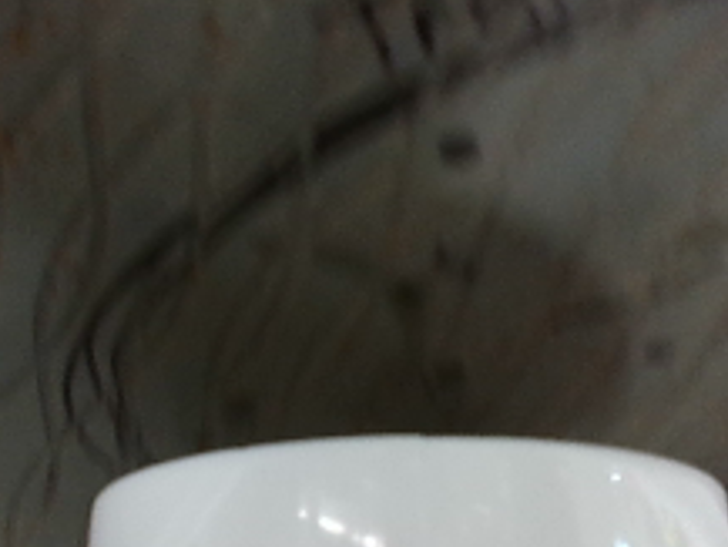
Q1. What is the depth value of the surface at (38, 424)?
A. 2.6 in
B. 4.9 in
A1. B. 4.9 in

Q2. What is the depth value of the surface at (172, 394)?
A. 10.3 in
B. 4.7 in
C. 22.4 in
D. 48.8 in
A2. B. 4.7 in

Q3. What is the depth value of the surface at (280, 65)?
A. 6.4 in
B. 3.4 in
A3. B. 3.4 in

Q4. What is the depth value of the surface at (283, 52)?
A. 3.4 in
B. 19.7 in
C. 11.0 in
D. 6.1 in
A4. A. 3.4 in

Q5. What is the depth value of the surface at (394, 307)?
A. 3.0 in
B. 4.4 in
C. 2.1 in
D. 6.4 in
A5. B. 4.4 in

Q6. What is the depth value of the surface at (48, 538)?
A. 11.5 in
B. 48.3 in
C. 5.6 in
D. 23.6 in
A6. C. 5.6 in

